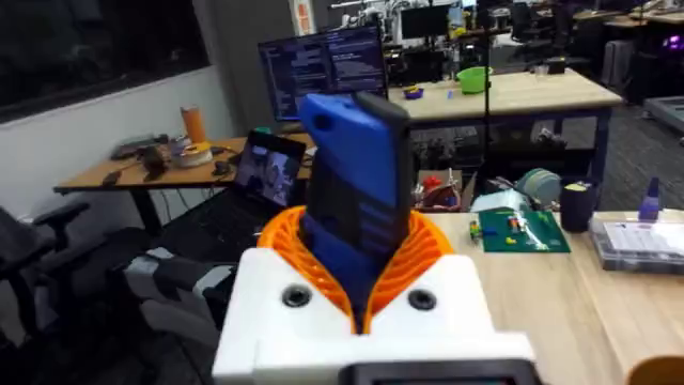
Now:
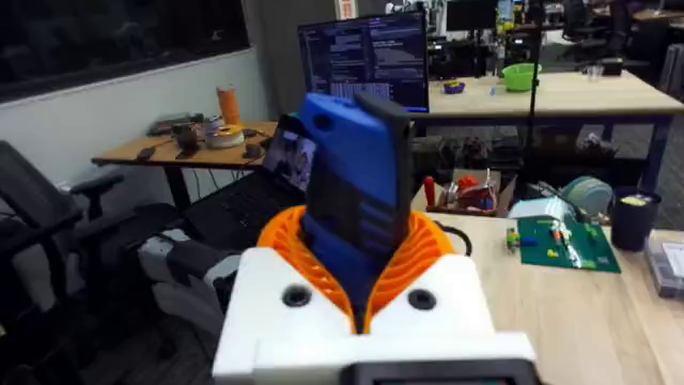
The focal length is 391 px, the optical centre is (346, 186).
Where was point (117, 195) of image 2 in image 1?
[83, 223]
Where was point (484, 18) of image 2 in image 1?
[437, 25]
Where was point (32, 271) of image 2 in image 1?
out of view
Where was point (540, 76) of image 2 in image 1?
[492, 78]
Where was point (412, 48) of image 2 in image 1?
[370, 60]
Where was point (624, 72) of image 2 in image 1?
[567, 69]
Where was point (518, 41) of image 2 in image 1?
[470, 46]
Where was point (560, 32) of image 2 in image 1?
[509, 35]
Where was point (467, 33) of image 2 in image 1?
[422, 40]
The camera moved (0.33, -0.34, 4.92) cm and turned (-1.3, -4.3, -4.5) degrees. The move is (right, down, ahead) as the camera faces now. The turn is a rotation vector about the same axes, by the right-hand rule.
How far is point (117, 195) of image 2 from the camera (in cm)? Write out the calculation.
Same point in image 1: (83, 223)
Lens distortion: small
Corrected for the turn = (83, 223) rotated by (1.3, 4.3, 4.5) degrees = (122, 194)
Parallax in x = 122 - 117 = 5 px, too small to triangulate
Depth by eye: about 234.6 cm
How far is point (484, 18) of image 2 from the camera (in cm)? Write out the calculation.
Same point in image 1: (437, 25)
Lens distortion: small
Corrected for the turn = (437, 25) rotated by (1.3, 4.3, 4.5) degrees = (483, 20)
Parallax in y = 20 - 18 = 2 px, too small to triangulate
Depth by eye: about 457.3 cm
